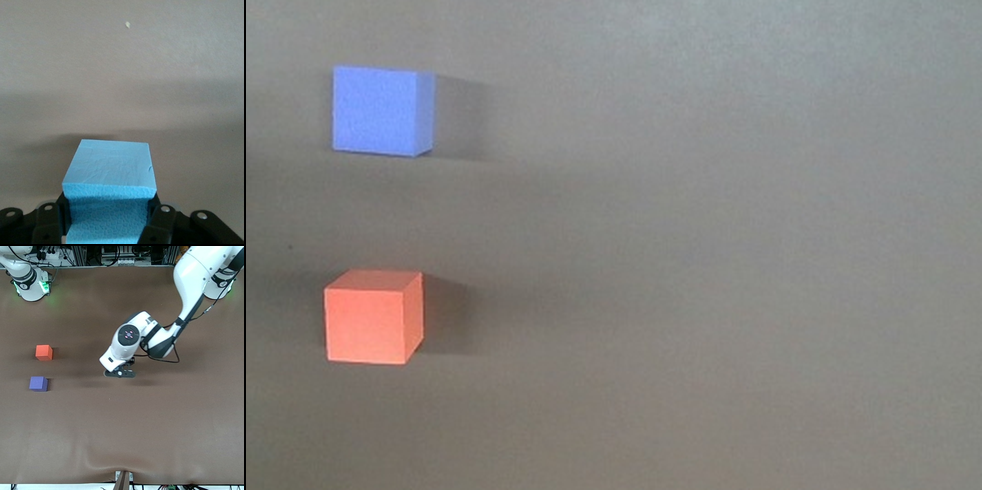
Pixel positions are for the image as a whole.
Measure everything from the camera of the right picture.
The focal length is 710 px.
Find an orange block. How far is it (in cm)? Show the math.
Location: (372, 317)
Opposite edges: (374, 269), (374, 364)
Span in pixels = 364 - 269 = 95 px
True span: about 7.8 cm
Distance = focal length * true span / span in pixels = 710 * 7.8 / 95 = 58.3 cm
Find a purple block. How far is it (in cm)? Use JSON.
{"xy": [380, 110], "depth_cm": 50.4}
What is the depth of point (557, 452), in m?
0.635
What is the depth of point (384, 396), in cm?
62.7
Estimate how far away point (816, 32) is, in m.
0.540
